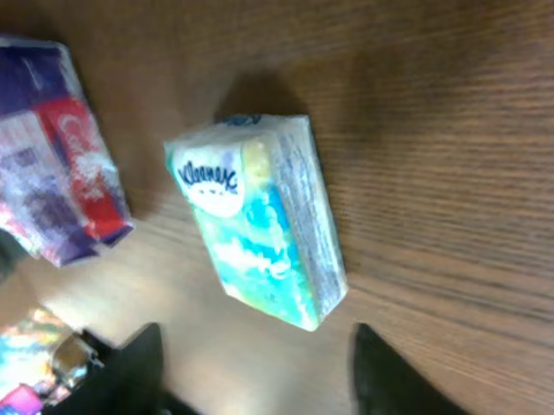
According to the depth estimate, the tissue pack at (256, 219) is 4.7 inches from the camera.
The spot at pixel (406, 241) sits 4.9 inches from the camera.
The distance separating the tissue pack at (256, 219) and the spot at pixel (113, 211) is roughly 5.8 inches.
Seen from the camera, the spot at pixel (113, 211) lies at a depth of 9.1 inches.
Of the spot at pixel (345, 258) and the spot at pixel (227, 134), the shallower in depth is the spot at pixel (227, 134).
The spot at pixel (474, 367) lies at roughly 5.4 inches from the camera.
